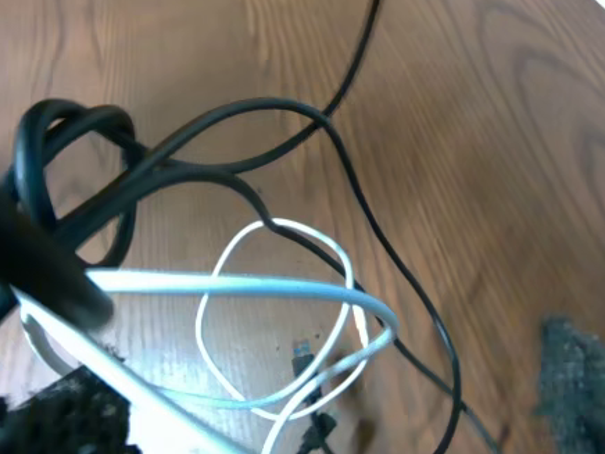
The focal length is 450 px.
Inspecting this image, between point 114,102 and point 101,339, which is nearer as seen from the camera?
point 101,339

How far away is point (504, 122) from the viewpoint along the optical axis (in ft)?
1.301

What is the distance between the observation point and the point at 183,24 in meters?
0.550

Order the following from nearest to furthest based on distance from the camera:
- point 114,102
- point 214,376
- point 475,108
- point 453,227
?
point 214,376, point 453,227, point 475,108, point 114,102

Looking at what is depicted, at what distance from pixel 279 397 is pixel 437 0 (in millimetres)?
444

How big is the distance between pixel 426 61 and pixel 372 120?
0.092 meters

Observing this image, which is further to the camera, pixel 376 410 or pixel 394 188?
pixel 394 188

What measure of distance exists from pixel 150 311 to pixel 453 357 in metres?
0.236

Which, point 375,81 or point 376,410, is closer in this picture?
point 376,410

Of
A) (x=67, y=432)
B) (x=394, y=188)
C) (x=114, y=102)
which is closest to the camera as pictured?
(x=67, y=432)

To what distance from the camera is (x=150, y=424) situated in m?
0.328

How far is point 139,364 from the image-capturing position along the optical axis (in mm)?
350

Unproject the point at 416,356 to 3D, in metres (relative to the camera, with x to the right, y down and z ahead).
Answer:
(0.081, 0.091, 0.315)

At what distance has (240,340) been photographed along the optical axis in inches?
13.56

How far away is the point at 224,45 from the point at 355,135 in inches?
8.33

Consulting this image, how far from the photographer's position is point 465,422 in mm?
290

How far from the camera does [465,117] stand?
0.408 m

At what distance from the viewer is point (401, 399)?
0.304 m

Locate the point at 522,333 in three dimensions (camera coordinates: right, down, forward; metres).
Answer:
(0.154, 0.074, 0.309)

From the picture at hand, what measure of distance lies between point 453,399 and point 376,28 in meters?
0.382

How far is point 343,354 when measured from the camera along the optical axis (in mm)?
326

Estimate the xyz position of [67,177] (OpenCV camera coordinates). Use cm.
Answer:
(-23.8, -5.1, 46.0)

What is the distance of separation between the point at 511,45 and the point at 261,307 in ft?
1.164
